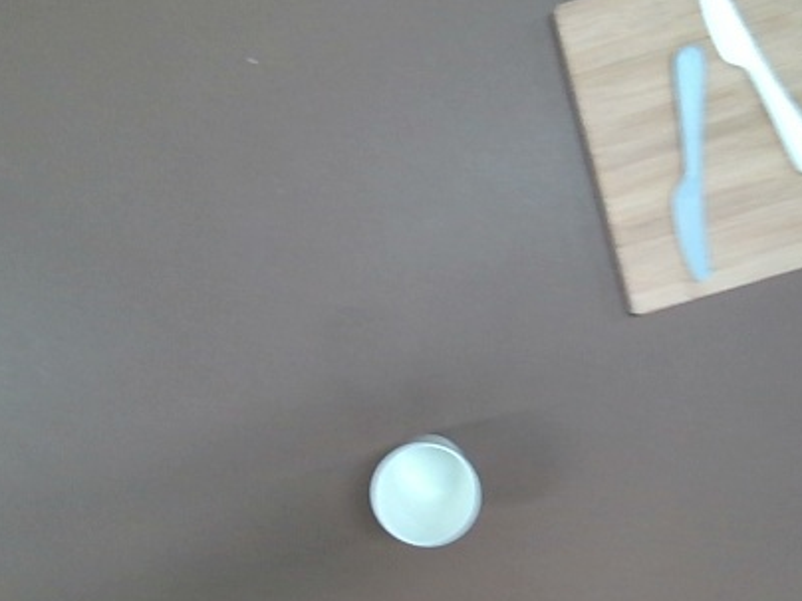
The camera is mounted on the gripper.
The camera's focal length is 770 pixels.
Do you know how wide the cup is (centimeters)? around 7.9 cm
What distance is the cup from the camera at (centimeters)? around 57.2 cm
